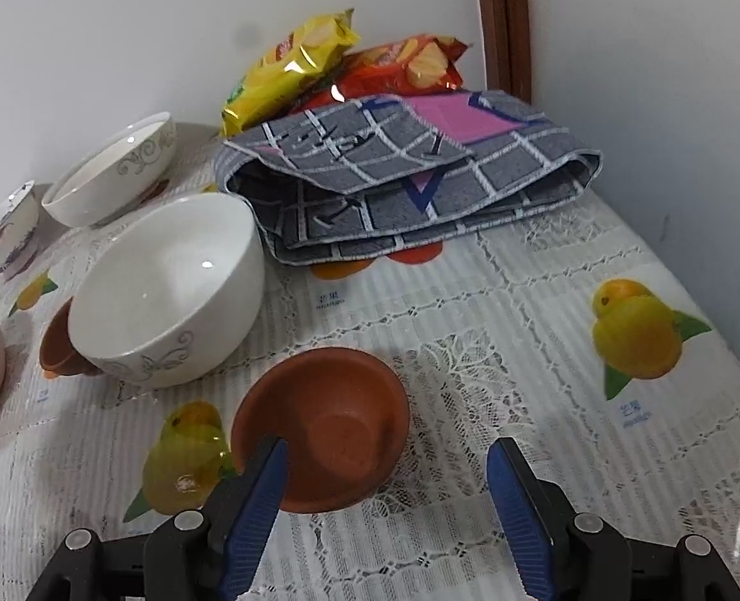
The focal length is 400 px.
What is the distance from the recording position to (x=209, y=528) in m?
0.069

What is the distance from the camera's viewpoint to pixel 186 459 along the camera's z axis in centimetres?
17.5

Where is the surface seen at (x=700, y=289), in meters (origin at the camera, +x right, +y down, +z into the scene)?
(0.319, -0.021, 0.289)

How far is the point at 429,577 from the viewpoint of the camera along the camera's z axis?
12.3 centimetres

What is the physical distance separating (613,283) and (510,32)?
449 mm

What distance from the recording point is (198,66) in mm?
441

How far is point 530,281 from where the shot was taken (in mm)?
212

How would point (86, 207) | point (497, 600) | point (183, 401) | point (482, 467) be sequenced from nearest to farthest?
point (497, 600) < point (482, 467) < point (183, 401) < point (86, 207)

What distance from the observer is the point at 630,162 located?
34.8 centimetres

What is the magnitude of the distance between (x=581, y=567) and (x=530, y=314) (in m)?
0.154

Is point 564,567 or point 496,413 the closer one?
point 564,567

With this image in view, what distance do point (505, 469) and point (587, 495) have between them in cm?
7.4

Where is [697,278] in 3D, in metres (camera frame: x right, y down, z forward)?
(0.316, -0.032, 0.291)

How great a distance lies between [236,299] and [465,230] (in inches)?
5.57

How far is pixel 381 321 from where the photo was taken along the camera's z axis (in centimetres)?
21.1

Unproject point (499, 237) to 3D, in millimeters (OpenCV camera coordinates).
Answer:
(81, -41, 238)

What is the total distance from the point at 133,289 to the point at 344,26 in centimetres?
32.1

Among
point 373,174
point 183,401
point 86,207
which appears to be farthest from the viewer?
point 86,207

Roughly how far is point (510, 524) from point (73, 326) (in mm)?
224

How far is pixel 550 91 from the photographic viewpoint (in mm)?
449

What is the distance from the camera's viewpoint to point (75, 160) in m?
0.463

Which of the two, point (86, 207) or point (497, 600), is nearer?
point (497, 600)

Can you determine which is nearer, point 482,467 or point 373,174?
point 482,467
